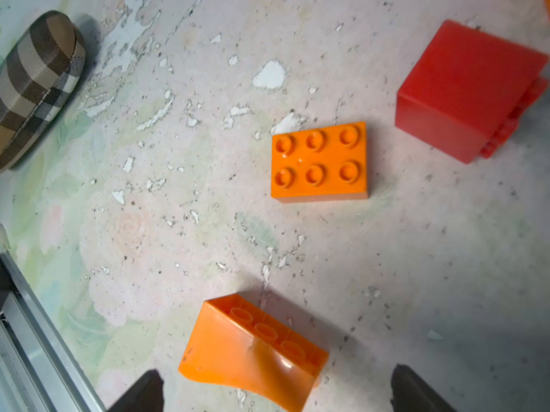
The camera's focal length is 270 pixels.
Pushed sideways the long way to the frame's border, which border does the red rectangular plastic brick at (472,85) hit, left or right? left
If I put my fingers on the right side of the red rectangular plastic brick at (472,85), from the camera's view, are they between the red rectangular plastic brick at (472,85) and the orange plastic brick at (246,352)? no
